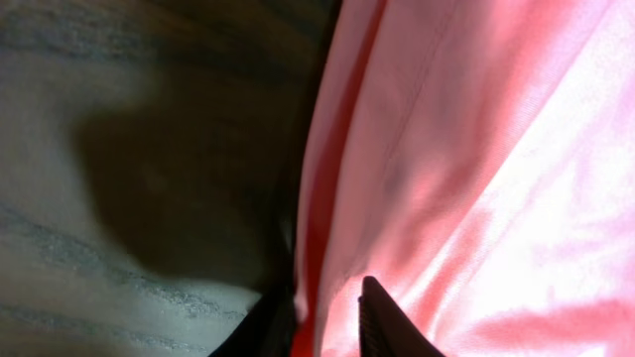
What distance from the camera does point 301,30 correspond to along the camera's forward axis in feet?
0.235

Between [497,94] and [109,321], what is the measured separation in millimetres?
124

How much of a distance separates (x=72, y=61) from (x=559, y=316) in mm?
199

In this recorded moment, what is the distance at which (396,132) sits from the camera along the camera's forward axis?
0.086 metres

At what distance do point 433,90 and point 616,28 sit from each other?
0.061m

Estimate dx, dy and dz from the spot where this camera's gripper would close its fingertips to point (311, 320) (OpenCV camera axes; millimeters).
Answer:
(-2, 11, 6)

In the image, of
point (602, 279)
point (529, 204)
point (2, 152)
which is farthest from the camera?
point (602, 279)

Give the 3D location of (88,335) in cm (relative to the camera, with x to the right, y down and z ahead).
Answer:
(-6.3, 4.2, 8.6)

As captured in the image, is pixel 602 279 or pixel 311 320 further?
pixel 602 279

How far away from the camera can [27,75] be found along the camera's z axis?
6.1 cm

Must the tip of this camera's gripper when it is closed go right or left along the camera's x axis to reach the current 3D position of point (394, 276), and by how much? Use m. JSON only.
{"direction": "right", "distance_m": 0.025}

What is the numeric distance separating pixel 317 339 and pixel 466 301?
60 millimetres

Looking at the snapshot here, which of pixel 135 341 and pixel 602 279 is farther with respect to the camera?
pixel 602 279

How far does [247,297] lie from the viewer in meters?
0.096

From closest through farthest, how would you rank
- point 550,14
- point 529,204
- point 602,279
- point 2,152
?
point 2,152 → point 550,14 → point 529,204 → point 602,279

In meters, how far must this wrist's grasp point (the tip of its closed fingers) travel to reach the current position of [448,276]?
0.050

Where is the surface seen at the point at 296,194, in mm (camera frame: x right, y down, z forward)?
(-6, 4, 87)

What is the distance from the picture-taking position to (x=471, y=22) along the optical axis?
0.262ft

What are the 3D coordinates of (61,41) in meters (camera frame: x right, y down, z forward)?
(-0.049, -0.026, 0.060)

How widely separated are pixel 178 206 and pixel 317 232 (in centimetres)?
3.7

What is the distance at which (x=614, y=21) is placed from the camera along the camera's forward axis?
0.092 metres

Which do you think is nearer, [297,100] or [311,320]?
[297,100]

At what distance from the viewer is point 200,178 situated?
78mm

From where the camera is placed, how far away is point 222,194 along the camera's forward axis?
0.267 feet

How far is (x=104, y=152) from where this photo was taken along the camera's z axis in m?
0.070

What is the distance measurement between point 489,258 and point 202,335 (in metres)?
0.101

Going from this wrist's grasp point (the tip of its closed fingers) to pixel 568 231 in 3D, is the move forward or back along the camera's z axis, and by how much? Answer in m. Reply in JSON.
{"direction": "forward", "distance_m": 0.029}
